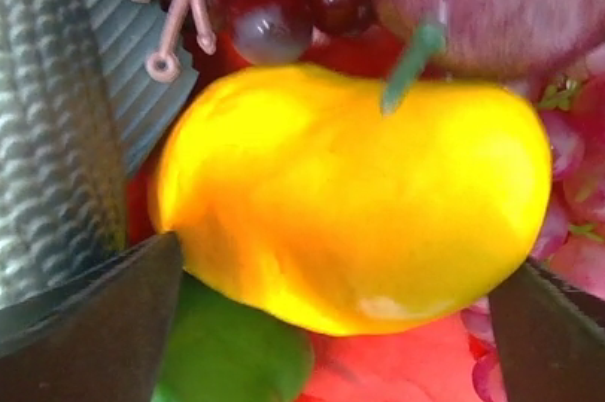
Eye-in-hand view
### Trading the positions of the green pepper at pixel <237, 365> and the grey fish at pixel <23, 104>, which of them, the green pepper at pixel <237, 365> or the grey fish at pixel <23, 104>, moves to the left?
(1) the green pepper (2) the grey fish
(1)

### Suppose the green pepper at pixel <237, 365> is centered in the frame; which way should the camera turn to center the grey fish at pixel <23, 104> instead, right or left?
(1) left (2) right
(1)

